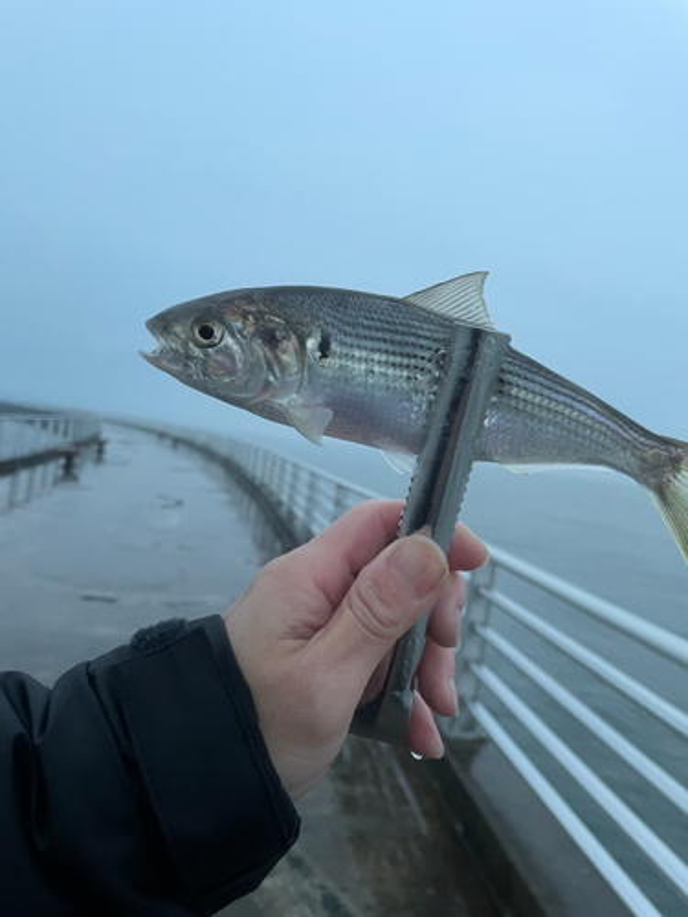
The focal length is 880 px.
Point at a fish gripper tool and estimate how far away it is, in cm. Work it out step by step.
Pixel: (435, 503)
Opposite edges: (380, 738), (479, 331)
Span in pixels = sqrt((479 - 380)^2 + (738 - 331)^2) = 419 px
True span: about 15.2 cm
Depth = focal length * true span / span in pixels = 880 * 15.2 / 419 = 31.9 cm
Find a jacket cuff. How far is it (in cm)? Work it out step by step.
Pixel: (200, 756)
Opposite edges: (153, 631), (248, 892)
Span in pixels = sqrt((248 - 153)^2 + (892 - 631)^2) = 278 px
True span: about 11.6 cm
Depth = focal length * true span / span in pixels = 880 * 11.6 / 278 = 36.7 cm
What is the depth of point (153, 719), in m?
0.370
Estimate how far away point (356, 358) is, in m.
0.310
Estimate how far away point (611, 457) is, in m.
0.332
